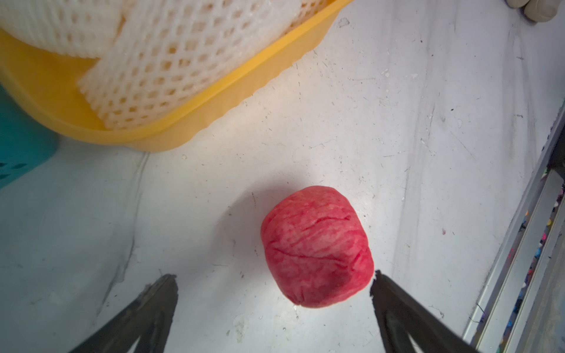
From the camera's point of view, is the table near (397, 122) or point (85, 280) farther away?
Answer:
table near (397, 122)
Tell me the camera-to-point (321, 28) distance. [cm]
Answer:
15.8
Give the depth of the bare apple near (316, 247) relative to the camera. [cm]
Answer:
11.0
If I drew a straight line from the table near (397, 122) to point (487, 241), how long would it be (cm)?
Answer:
15.3
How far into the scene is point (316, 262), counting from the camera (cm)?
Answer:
11.0
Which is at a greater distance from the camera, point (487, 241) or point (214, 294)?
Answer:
point (487, 241)
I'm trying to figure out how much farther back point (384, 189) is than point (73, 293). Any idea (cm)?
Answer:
5.8
